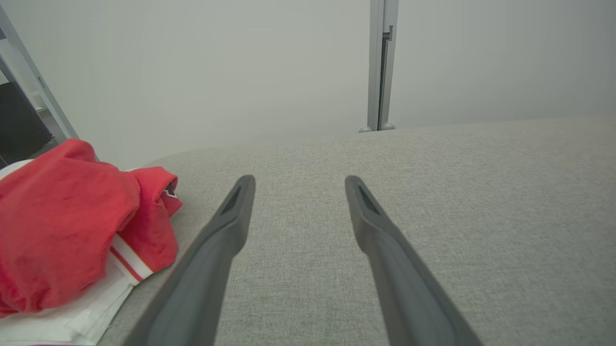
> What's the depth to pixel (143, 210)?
20.3 cm
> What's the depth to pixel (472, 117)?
67.8 cm
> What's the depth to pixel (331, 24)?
56.5 cm
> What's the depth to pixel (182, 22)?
57.7 cm
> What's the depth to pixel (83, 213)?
16.3 cm
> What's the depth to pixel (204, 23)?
57.7 cm
